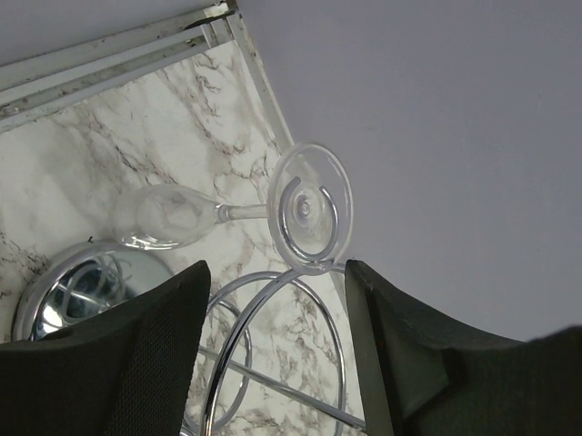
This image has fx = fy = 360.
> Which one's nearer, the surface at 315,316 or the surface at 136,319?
surface at 136,319
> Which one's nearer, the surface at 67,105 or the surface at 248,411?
surface at 67,105
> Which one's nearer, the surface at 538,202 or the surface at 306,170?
surface at 306,170
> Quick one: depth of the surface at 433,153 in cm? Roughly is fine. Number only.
44
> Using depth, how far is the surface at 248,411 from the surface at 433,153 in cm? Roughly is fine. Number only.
42
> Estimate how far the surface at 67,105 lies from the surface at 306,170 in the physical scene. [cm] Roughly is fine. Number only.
25
